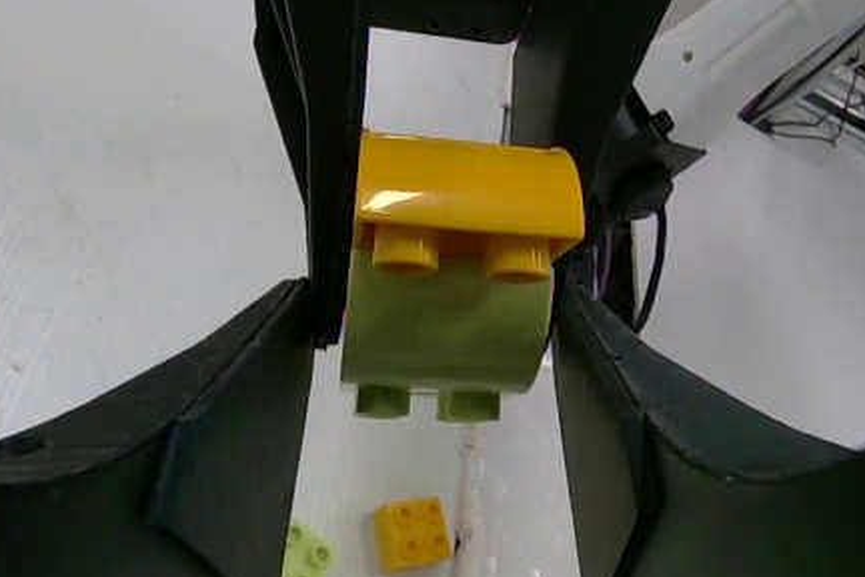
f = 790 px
> Give your best guess for how wide the yellow brick is. Give it in inches.
1.3 in
> Find the distance between the yellow brick and the camera. Give it in inches.
15.7 in
